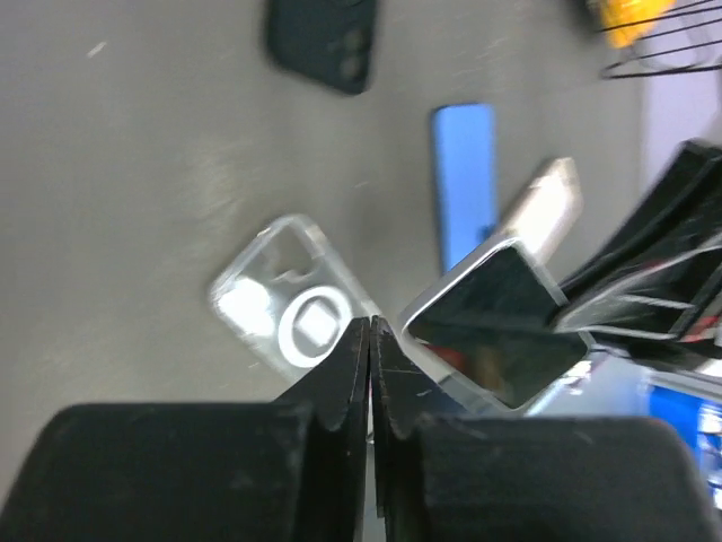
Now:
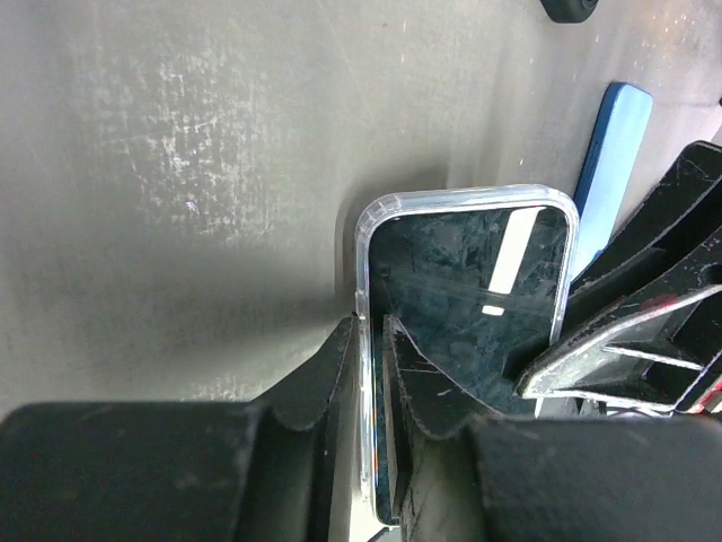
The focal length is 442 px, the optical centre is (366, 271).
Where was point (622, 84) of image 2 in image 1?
[443, 107]
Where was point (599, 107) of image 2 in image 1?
[429, 130]
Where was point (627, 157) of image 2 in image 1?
[478, 152]
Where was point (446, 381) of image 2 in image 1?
on the gripper
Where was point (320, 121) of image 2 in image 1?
[189, 203]
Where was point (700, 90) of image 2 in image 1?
[560, 78]
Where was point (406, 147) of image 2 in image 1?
[253, 201]
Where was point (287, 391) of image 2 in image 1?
on the gripper
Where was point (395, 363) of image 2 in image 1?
on the gripper
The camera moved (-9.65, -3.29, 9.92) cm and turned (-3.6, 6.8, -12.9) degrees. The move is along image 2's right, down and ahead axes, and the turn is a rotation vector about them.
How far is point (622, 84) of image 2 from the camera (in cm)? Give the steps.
In image 1: (443, 107)
Lens distortion: small
With the camera's turn undone = (443, 107) rotated by (3.6, -6.8, 12.9) degrees = (429, 94)
Parallax in x = 429 − 622 = -193 px
Pixels from centre = 429 − 366 = 63 px
Depth = (focal length × move right − pixels from centre × move ahead) ÷ parallax = (442 × (-9.65) − 63 × 9.92) ÷ (-193) = (-4265.3 − 624.96) ÷ (-193) = -4890.26 ÷ (-193) = 25.3 cm
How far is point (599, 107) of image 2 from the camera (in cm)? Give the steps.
In image 1: (429, 130)
Lens distortion: small
With the camera's turn undone = (429, 130) rotated by (3.6, -6.8, 12.9) degrees = (410, 113)
Parallax in x = 410 − 599 = -189 px
Pixels from centre = 410 − 366 = 44 px
Depth = (focal length × move right − pixels from centre × move ahead) ÷ parallax = (442 × (-9.65) − 44 × 9.92) ÷ (-189) = (-4265.3 − 436.48) ÷ (-189) = -4701.78 ÷ (-189) = 24.9 cm
